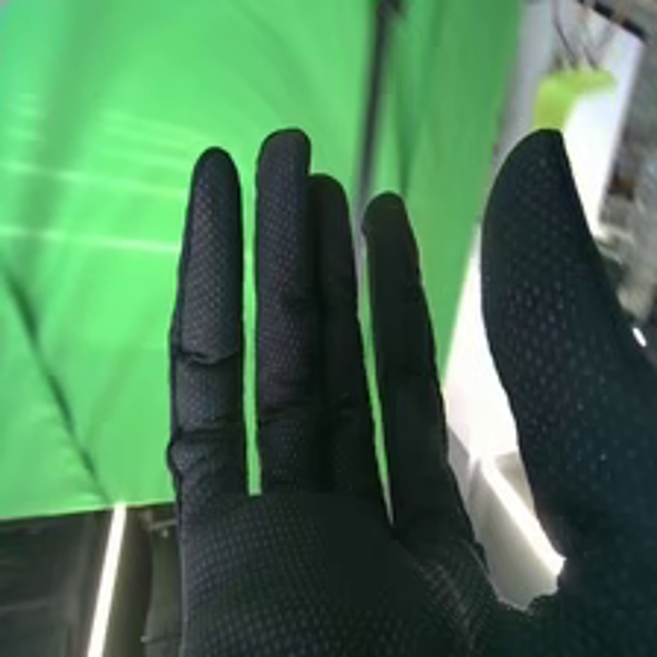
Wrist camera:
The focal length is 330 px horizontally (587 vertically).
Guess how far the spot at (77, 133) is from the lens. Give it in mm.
approximately 820 mm
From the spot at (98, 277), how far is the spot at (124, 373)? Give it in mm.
approximately 167 mm
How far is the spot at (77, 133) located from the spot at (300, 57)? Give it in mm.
approximately 587 mm
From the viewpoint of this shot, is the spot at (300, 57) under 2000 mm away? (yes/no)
yes
